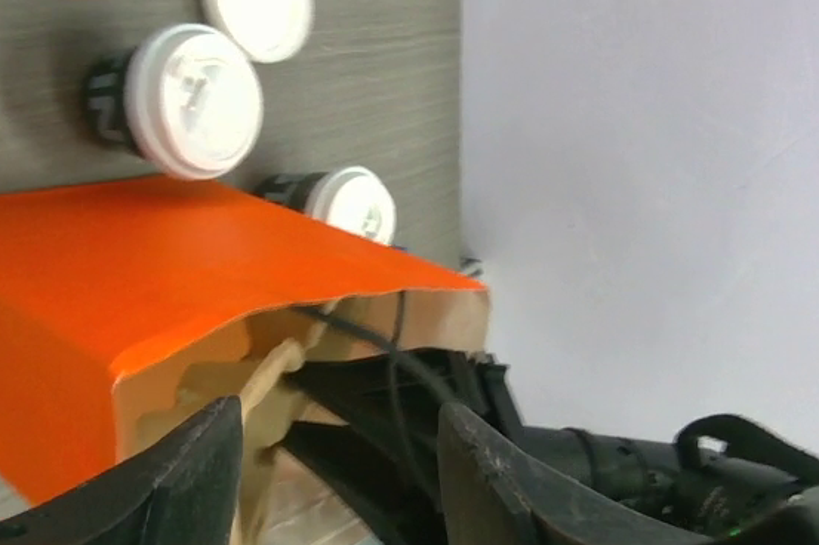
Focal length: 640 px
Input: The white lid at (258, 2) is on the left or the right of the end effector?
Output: From what I can see, left.
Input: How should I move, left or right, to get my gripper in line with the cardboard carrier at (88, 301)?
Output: Going by the photo, left.
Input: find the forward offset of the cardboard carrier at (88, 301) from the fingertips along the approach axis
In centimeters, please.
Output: 9.6 centimeters or so.
